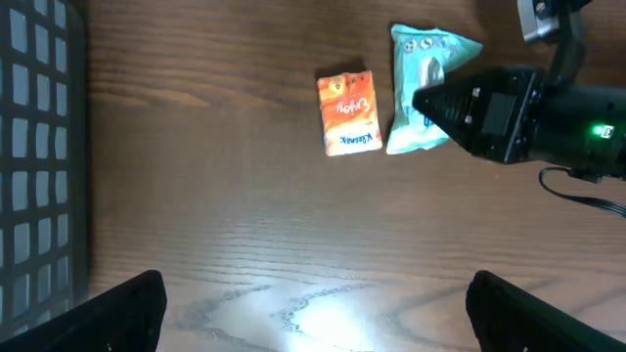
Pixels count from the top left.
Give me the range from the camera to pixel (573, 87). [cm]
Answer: 21.2
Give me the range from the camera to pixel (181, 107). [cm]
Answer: 31.7
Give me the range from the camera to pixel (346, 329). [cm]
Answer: 33.1
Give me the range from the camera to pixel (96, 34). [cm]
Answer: 31.1
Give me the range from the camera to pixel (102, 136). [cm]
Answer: 31.4
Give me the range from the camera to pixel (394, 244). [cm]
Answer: 33.1
